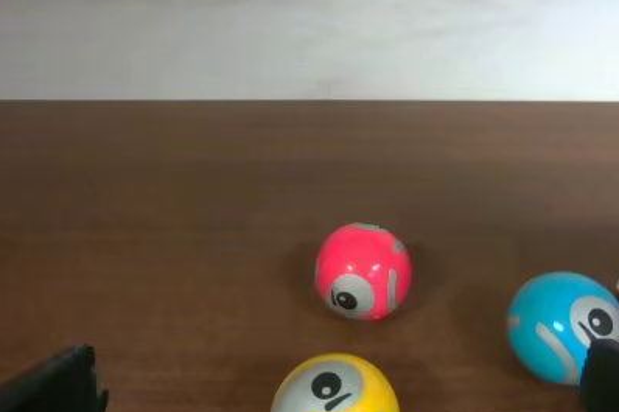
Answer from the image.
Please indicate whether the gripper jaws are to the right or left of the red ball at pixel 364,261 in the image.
left
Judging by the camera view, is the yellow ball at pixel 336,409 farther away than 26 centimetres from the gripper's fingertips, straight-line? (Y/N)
N
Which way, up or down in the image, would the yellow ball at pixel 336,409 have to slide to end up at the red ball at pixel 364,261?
up
